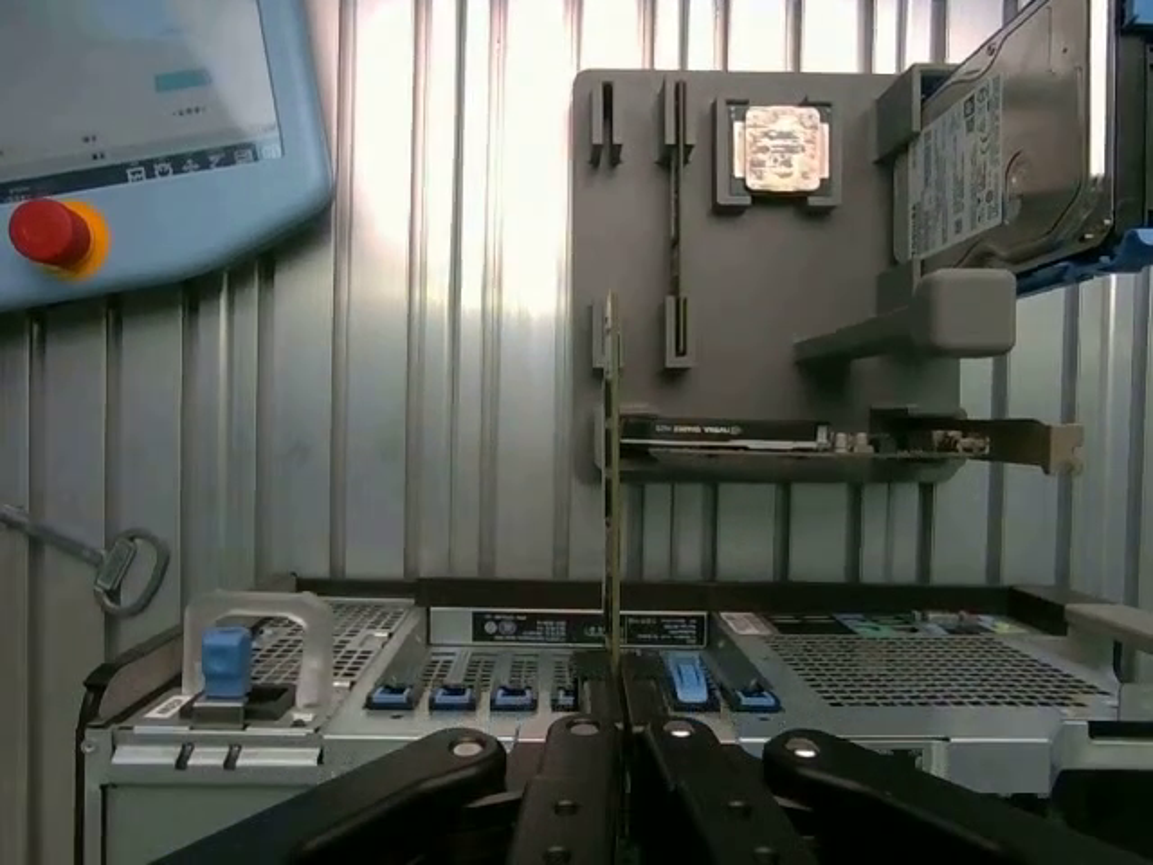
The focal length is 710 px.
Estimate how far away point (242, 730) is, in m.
0.21
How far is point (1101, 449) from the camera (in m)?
0.39
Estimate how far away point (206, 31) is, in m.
0.34
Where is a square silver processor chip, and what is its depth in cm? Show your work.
Position in the image: (786, 136)
Edge pixels: (785, 105), (785, 191)
Size in the image = 191 - 105 = 86 px
True size ~ 4.4 cm
Depth = focal length * true size / size in the image = 710 * 4.4 / 86 = 36.3 cm
